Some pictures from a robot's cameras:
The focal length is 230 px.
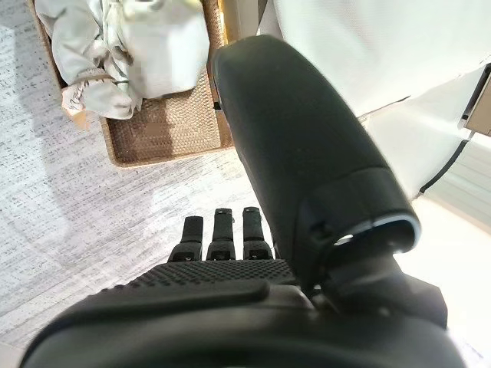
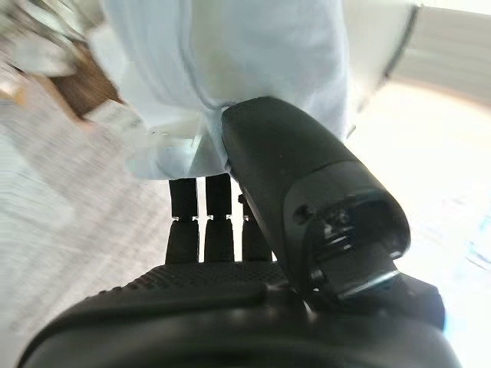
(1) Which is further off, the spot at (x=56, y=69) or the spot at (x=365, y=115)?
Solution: The spot at (x=365, y=115) is farther.
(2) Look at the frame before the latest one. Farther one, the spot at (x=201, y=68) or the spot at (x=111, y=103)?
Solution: Probably the spot at (x=201, y=68).
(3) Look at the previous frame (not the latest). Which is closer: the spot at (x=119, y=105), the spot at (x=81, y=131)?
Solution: It looks like the spot at (x=119, y=105) is nearer.
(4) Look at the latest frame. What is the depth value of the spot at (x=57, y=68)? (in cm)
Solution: About 46.9 cm from the camera.
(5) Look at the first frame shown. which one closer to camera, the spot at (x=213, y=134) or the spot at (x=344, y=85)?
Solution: The spot at (x=344, y=85), it seems.
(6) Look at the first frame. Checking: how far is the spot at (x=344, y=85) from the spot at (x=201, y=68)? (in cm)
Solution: roughly 36.1 cm
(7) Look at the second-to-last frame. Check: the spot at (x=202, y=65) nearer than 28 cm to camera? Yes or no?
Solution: no
